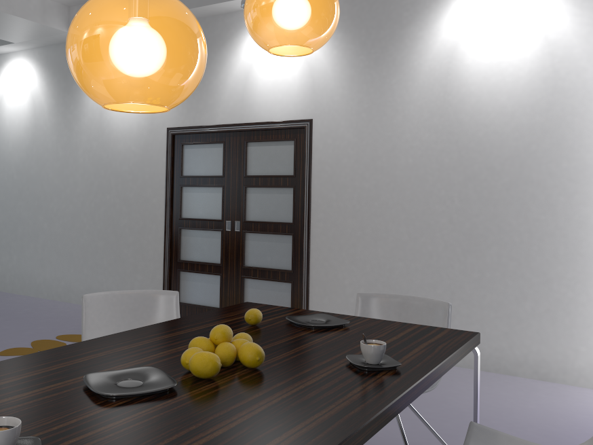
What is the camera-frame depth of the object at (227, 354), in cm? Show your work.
Edges: (220, 343), (232, 364)
Real size parallel to the image plane ~ 7.4 cm
Size in pixels = sqrt((232 - 220)**2 + (364 - 343)**2) = 24 px
Focal length ~ 600 px
Distance = focal length * real size / size in pixels = 600 * 7.4 / 24 = 185.0 cm
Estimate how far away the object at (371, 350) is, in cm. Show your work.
Edges: (360, 346), (386, 346)
Real size parallel to the image plane ~ 8.3 cm
Size in pixels = 386 - 360 = 26 px
Distance = focal length * real size / size in pixels = 600 * 8.3 / 26 = 191.5 cm
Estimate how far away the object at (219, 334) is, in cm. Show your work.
Edges: (209, 334), (233, 334)
Real size parallel to the image plane ~ 7.5 cm
Size in pixels = 233 - 209 = 24 px
Distance = focal length * real size / size in pixels = 600 * 7.5 / 24 = 187.5 cm
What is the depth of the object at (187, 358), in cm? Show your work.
Edges: (198, 347), (184, 367)
Real size parallel to the image plane ~ 7.4 cm
Size in pixels = sqrt((198 - 184)**2 + (367 - 347)**2) = 24 px
Distance = focal length * real size / size in pixels = 600 * 7.4 / 24 = 185.0 cm
